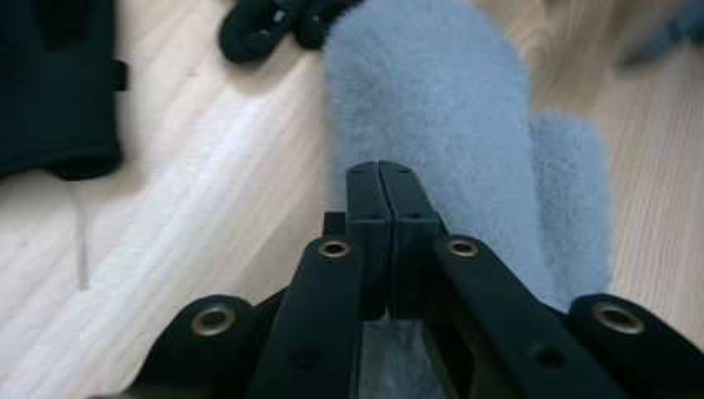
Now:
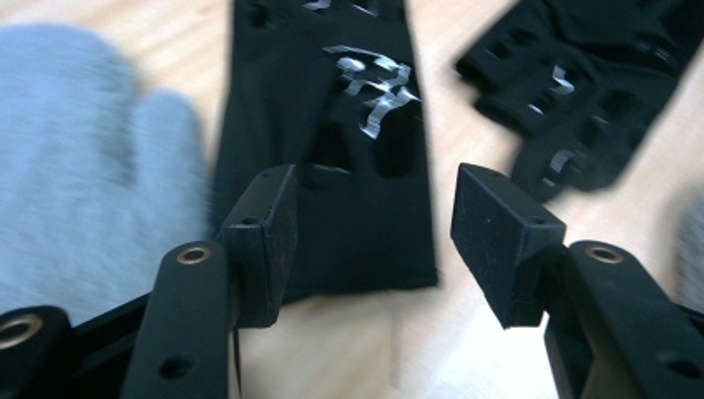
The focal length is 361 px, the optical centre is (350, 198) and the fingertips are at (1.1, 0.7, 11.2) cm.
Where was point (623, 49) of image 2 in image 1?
out of view
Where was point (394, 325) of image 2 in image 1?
[80, 219]
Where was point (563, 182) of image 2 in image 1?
[282, 32]
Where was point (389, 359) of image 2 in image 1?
[76, 260]
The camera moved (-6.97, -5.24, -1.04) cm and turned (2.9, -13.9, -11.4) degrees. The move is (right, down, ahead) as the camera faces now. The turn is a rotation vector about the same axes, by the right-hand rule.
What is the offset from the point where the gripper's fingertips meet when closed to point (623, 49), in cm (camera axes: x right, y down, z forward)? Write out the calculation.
Match in image 1: out of view, so can't triangulate
Estimated depth ~ 17.8 cm
Right of the camera ~ 13.6 cm
Down from the camera ~ -7.5 cm
Offset = (right, down, depth) - fingertips = (13.6, -7.5, 17.8) - (1.1, 0.7, 11.2) = (12.5, -8.2, 6.6) cm
Would closing now pinch that exact spot? no
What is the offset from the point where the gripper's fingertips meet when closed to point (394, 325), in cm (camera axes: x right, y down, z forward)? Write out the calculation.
Match in image 1: (80, 219)
Lens distortion: small
Corrected for the turn = (80, 219) rotated by (-2.9, 13.9, 11.4) degrees = (196, 195)
Parallax in x = 196 - 394 = -198 px
Pixels from centre = 196 - 350 = -154 px
Depth = (focal length * move right - pixels from centre * move ahead) / parallax = (361 * (-6.97) - (-154) * (-1.04)) / (-198) = (-2516.17 - 160.16) / (-198) = -2676.33 / (-198) = 13.5 cm
Right of the camera = (x - centre x) * depth / focal length = (394 - 350) * 13.5 / 361 = 1.6 cm
Down from the camera = (y - centre y) * depth / focal length = (325 - 198) * 13.5 / 361 = 4.7 cm
Offset = (right, down, depth) - fingertips = (1.6, 4.7, 13.5) - (1.1, 0.7, 11.2) = (0.5, 4.0, 2.3) cm
Would closing now pinch that exact spot? no
